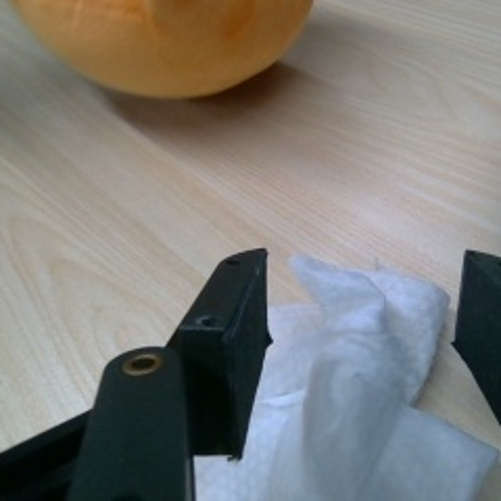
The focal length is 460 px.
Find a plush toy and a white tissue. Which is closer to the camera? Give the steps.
Plush toy: at (155, 46), depth: about 17.5 cm
White tissue: at (353, 460), depth: about 10.9 cm
Compare the depths: 10.9 < 17.5
Closer to the camera: white tissue
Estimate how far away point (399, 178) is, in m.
0.19
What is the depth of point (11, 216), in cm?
21.3
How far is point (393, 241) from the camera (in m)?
0.17
